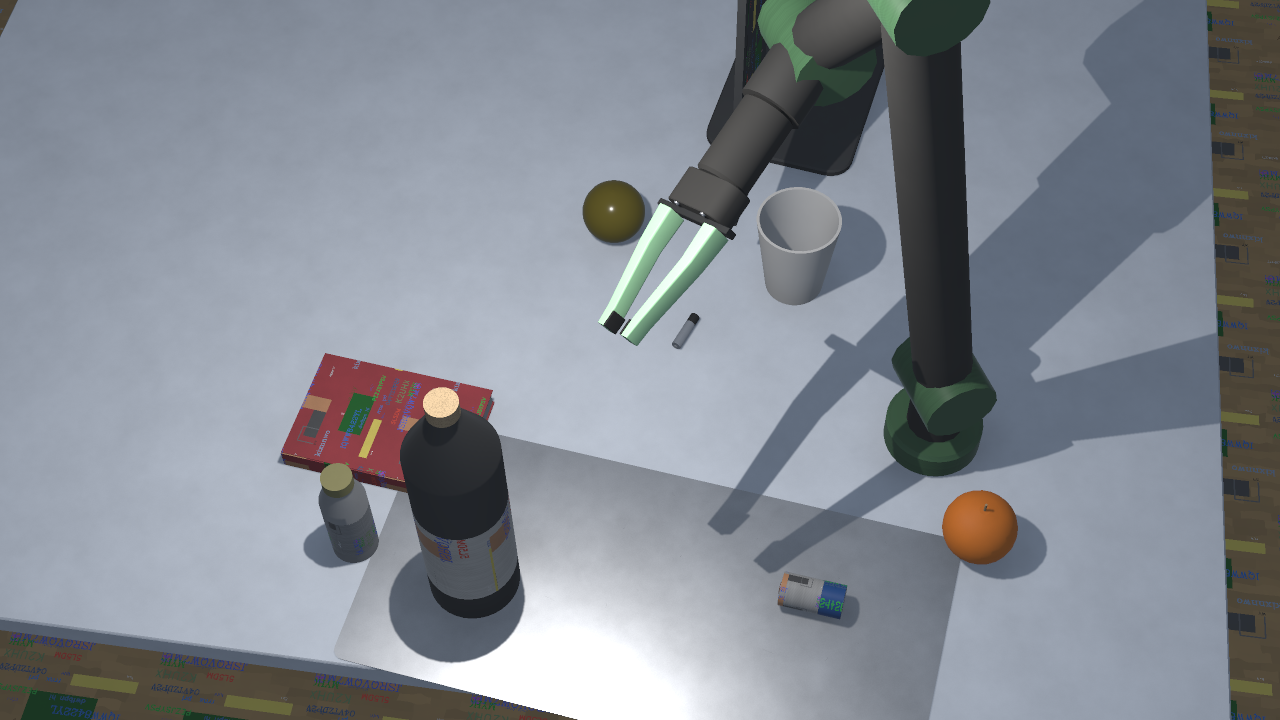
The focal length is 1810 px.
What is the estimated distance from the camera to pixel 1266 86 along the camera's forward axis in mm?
2964

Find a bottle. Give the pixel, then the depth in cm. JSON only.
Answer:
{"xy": [347, 514], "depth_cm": 169.7}

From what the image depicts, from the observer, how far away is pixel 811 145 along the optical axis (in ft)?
6.736

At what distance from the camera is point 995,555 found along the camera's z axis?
1.721m

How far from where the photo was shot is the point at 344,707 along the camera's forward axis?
2.372m

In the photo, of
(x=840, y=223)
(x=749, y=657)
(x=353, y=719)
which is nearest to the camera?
(x=749, y=657)

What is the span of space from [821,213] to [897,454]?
272 millimetres

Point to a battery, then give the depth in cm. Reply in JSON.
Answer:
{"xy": [812, 595], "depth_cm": 170.8}

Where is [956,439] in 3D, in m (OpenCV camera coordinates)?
(0.314, 0.079, 1.800)

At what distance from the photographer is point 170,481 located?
1.827 metres

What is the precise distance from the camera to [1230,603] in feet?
7.995

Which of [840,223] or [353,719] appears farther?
[353,719]

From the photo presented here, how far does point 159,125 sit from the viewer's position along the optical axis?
2099mm

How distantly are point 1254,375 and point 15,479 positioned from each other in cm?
173.2

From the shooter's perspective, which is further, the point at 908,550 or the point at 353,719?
the point at 353,719

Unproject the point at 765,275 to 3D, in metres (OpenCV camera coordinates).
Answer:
(0.133, -0.090, 1.927)

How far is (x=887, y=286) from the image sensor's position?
1.952 m

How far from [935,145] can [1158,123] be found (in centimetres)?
78.1

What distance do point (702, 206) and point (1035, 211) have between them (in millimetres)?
655
